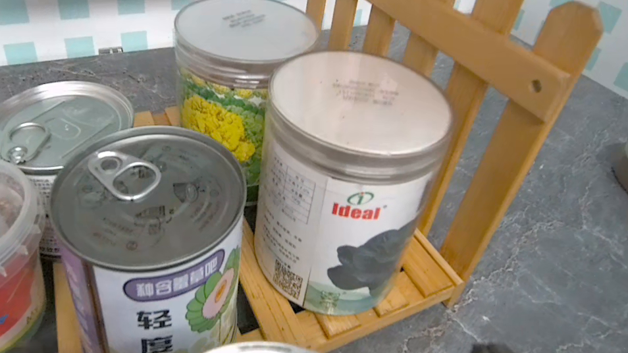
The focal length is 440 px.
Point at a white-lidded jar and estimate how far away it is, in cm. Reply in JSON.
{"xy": [358, 115], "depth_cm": 19.0}
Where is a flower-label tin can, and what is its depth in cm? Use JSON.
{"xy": [147, 197], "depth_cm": 17.0}
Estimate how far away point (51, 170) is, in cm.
20.8
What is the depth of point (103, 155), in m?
0.19
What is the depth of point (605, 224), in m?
0.33
